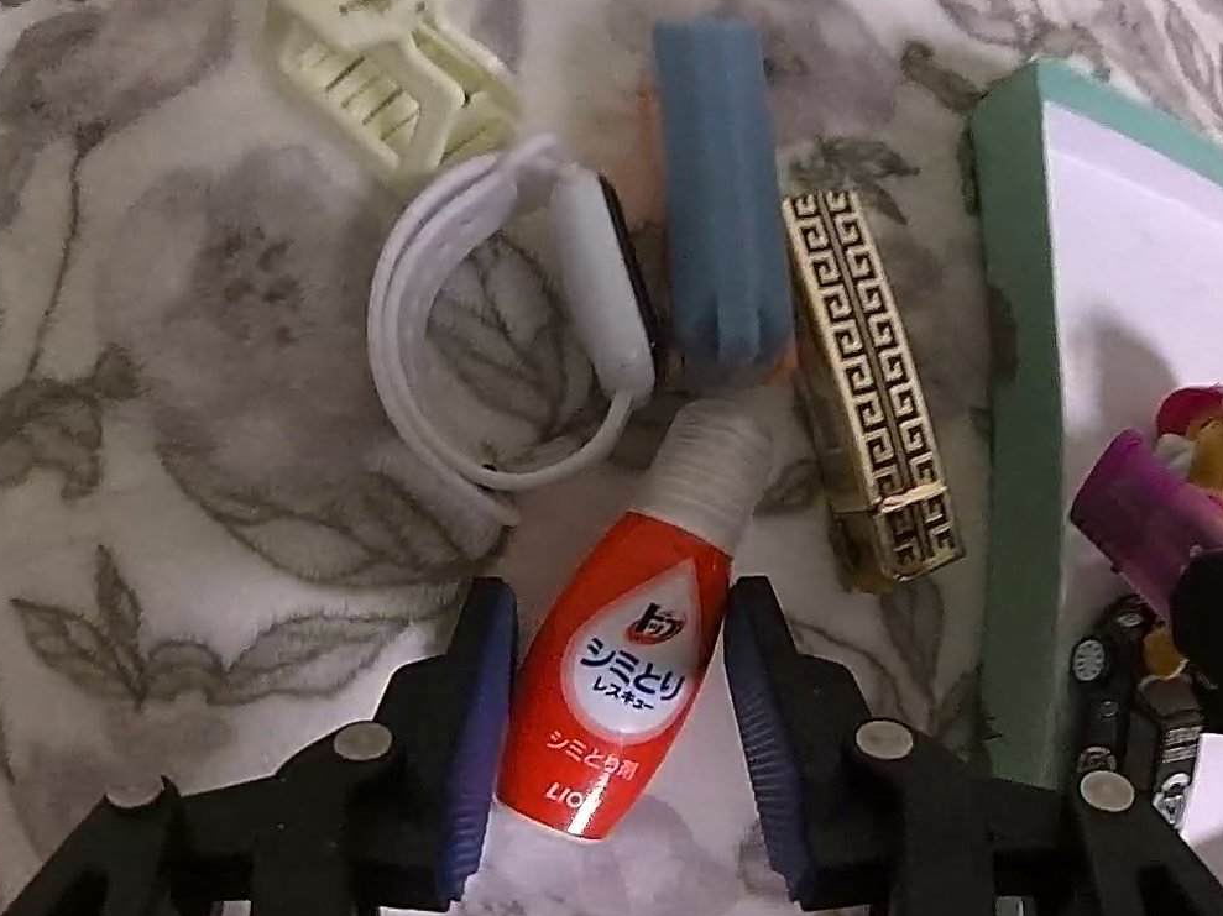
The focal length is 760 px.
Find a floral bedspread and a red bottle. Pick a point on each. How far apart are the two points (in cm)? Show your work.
Floral bedspread: at (21, 491), depth ≈ 11.5 cm
Red bottle: at (612, 669), depth ≈ 10.6 cm
Offset across the image ≈ 11.7 cm
Depth offset = 11.5 - 10.6 = 0.9 cm
Distance = √(offset across the image² + depth offset²) = √(11.7² + 0.9²) = 11.7 cm
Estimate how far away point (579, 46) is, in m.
0.154
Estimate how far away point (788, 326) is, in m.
0.116
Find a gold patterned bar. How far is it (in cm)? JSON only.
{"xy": [860, 378], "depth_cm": 13.9}
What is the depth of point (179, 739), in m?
0.115
